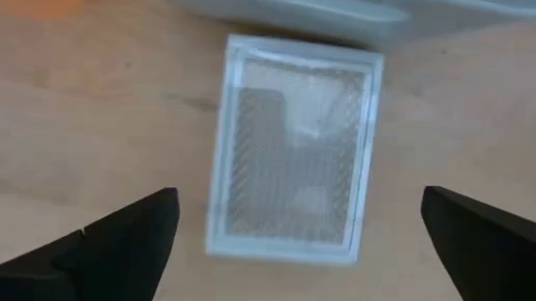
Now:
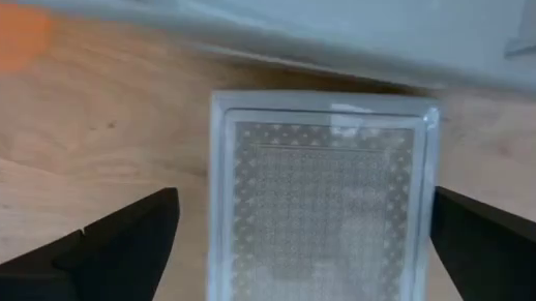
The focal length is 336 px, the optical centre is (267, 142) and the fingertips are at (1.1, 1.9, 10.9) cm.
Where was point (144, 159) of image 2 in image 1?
[154, 93]
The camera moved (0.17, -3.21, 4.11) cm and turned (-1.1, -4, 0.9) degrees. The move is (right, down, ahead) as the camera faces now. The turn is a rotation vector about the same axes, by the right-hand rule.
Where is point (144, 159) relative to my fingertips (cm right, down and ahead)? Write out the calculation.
Same point in image 1: (154, 93)
Lens distortion: small
Corrected for the turn = (154, 93) rotated by (1.1, 4, -0.9) degrees = (178, 89)
Disparity in y = 89 - 159 = -70 px
Pixels from centre = 89 - 142 = -53 px
Depth = (focal length × move down - pixels from centre × move ahead) / disparity = (336 × (-3.21) - (-53) × 4.11) / (-70) = (-1078.56 - (-217.83)) / (-70) = -860.73 / (-70) = 12.3 cm
Right of the camera = (x - centre x) × depth / focal length = (144 - 267) × 12.3 / 336 = -4.5 cm
Down from the camera = (y - centre y) × depth / focal length = (159 - 142) × 12.3 / 336 = 0.6 cm
From the fingertips = (right, down, depth) - fingertips = (-4.5, 0.6, 12.3) - (1.1, 1.9, 10.9) = (-5.6, -1.3, 1.4) cm
Between the fingers? no
